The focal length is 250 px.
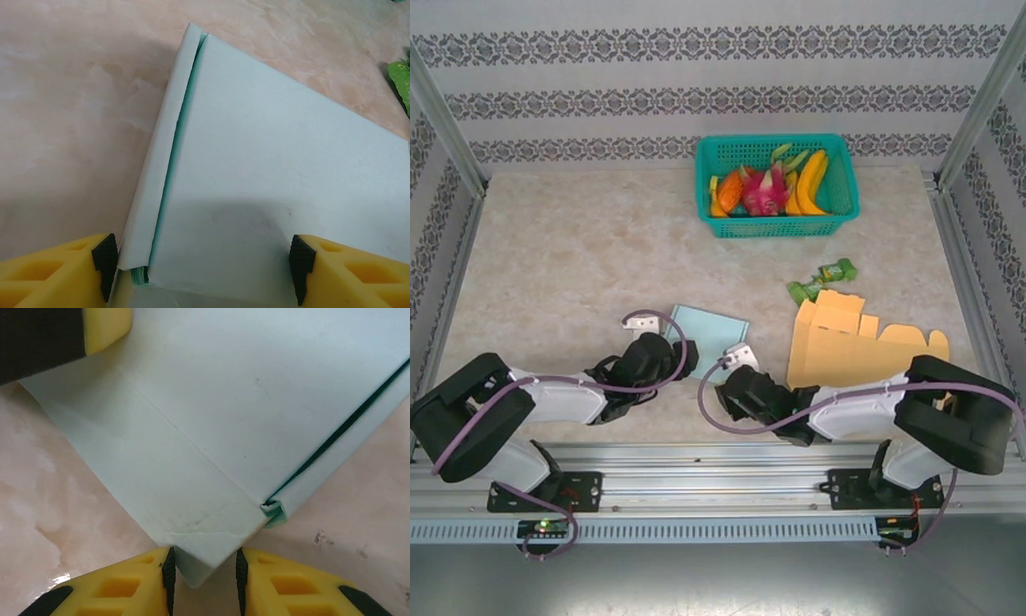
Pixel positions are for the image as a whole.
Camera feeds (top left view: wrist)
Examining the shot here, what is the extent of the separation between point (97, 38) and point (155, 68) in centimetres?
3.4

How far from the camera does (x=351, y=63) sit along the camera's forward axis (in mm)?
244

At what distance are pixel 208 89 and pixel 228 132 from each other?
0.064 feet

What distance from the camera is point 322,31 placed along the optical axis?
241mm

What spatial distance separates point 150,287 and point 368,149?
12.4 centimetres

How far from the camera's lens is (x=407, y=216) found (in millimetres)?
127

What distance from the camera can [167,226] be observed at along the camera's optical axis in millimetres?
77

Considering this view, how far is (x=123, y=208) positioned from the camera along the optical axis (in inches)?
4.43

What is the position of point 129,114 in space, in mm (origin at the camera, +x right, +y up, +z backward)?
(-36, 21, -128)

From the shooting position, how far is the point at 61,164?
10.7 centimetres

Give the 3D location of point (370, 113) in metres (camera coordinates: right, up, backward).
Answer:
(0.157, 0.039, -0.230)

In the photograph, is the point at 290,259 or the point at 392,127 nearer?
the point at 290,259

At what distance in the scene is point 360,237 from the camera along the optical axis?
10.9cm

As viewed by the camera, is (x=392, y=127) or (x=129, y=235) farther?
(x=392, y=127)

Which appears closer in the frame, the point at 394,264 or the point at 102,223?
the point at 394,264

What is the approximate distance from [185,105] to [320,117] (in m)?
0.07

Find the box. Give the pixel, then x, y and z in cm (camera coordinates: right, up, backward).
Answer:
(269, 167), at (2.7, -0.4, -10.0)

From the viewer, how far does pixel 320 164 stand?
0.11m
